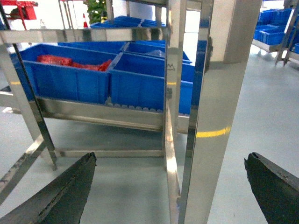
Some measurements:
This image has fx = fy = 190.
Query: What's the extra depth of the point at (76, 61) beyond the point at (198, 215)? Reply in plain English.
Result: 0.853 m farther.
Query: Is the gap between the camera and the point at (28, 203) smaller than 0.05 m? Reply YES or NO.
Result: NO.
Query: From the steel post located at (210, 117), how far is the point at (199, 207)? Reply in plain English.
Result: That's roughly 0.156 m.
Query: How far does the point at (122, 121) sit from the point at (222, 146)? Reply in plain English.
Result: The distance is about 0.754 m.
Query: Taking the steel post located at (210, 117) as the reference, how far behind it is the point at (122, 121) in depth? Reply in plain English.
Result: Around 0.737 m, I think.
Query: closest to cam between the point at (199, 207) and the point at (222, 146)? Reply in plain English.
Result: It looks like the point at (222, 146) is nearer.
Query: Need depth of the point at (36, 86) from the camera. Reply in plain English.
Result: It's roughly 0.885 m from the lens.
Query: How far does the point at (28, 203) sit from the point at (36, 86)? Reply in plain English.
Result: Looks like 0.979 m.
